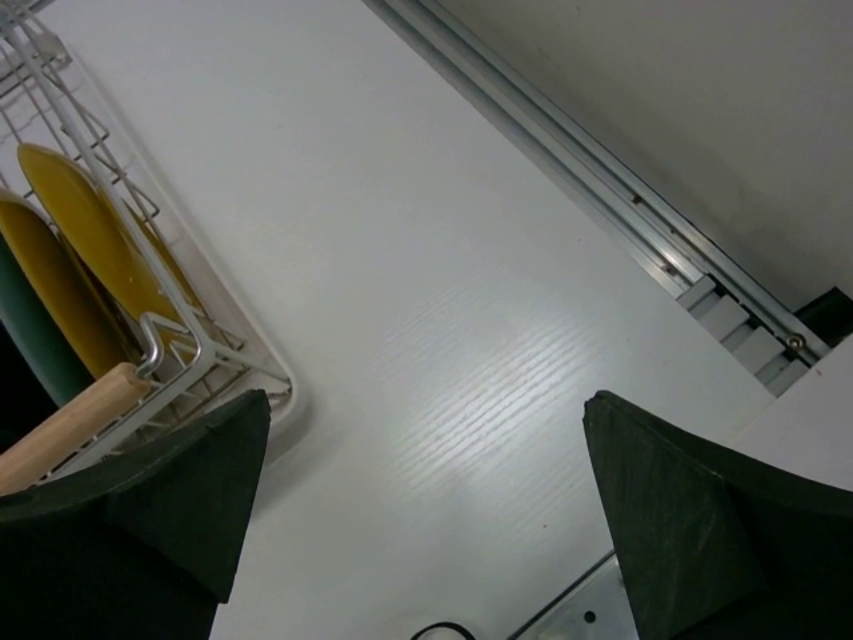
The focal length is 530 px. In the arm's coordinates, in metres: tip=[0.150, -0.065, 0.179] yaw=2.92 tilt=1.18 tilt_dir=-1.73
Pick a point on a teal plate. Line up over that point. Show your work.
Teal plate: pixel (40, 340)
Spot straight below the gripper: (480, 454)
Gap right in the image ≈ -0.187 m
Gap up in the image ≈ 0.044 m
Image right, in the arm's axes = (cos(yaw), sin(yaw)) = (cos(2.92), sin(2.92)) = (-0.976, 0.220)
Image up, in the arm's axes = (-sin(yaw), cos(yaw)) = (-0.220, -0.976)
Move = gap right × image right + gap up × image up = -0.187 × (-0.976, 0.220) + 0.044 × (-0.220, -0.976) = (0.173, -0.084) m
Target = tip + move = (0.150, -0.065) + (0.173, -0.084) = (0.323, -0.149) m
Distance to move = √(0.173² + (-0.084)²) = 0.192 m
Lined up already (within 0.02 m)? 0.192 ≥ 0.02, so no
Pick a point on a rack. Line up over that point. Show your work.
Rack: pixel (191, 372)
Spot straight below the gripper: (480, 454)
Gap right in the image ≈ -0.105 m
Gap up in the image ≈ 0.024 m
Image right, in the arm's axes = (cos(yaw), sin(yaw)) = (cos(2.92), sin(2.92)) = (-0.976, 0.220)
Image up, in the arm's axes = (-sin(yaw), cos(yaw)) = (-0.220, -0.976)
Move = gap right × image right + gap up × image up = -0.105 × (-0.976, 0.220) + 0.024 × (-0.220, -0.976) = (0.097, -0.047) m
Target = tip + move = (0.150, -0.065) + (0.097, -0.047) = (0.247, -0.112) m
Distance to move = √(0.097² + (-0.047)²) = 0.108 m
Lined up already (within 0.02 m)? 0.108 ≥ 0.02, so no
